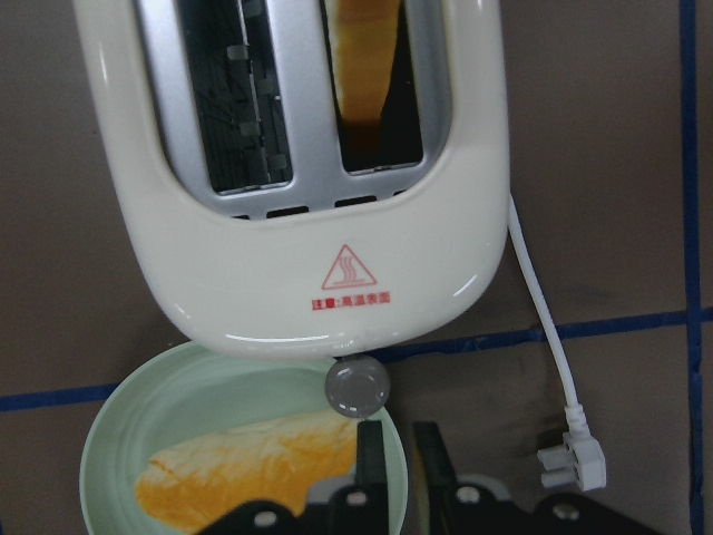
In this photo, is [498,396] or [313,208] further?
[498,396]

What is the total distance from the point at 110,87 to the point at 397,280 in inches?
3.99

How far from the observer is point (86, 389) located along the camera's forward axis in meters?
0.319

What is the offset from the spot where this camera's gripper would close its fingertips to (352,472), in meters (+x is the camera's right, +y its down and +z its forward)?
(-0.015, 0.062, 0.142)

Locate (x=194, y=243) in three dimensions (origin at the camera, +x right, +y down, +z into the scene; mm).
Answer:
(-50, -7, 157)

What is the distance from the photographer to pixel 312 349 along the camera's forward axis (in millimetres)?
167

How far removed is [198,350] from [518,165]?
0.220m

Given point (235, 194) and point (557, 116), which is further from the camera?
point (557, 116)

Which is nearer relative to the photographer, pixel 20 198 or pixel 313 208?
pixel 313 208

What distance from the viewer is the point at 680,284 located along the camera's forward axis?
33.2 centimetres

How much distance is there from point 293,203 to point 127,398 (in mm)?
205

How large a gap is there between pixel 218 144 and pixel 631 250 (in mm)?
272

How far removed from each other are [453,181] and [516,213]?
0.570 feet

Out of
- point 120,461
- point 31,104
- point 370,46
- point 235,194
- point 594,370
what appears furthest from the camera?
point 594,370

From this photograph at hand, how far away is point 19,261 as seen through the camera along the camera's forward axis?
30.6 centimetres

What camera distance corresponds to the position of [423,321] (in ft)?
0.548

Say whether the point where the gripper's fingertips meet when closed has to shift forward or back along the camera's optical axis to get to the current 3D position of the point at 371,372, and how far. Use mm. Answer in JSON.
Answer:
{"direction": "forward", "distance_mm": 29}

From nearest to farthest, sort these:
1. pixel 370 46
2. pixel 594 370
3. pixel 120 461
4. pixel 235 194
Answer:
pixel 370 46 < pixel 235 194 < pixel 120 461 < pixel 594 370

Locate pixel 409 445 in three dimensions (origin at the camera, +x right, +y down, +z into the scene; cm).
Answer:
(3.3, 11.6, 33.8)

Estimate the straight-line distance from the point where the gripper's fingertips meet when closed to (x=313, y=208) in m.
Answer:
0.080

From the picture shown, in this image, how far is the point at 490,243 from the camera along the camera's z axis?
16.6 cm

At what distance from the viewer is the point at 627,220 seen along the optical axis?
32.5 centimetres

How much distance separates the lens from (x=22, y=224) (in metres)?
0.303

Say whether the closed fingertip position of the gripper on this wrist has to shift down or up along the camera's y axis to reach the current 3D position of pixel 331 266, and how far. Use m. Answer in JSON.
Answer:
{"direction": "up", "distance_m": 0.058}

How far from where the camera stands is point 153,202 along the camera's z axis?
0.507 feet

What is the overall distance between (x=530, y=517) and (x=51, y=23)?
33.4 centimetres

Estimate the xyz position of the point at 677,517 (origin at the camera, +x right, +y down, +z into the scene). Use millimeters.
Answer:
(223, 175, 359)
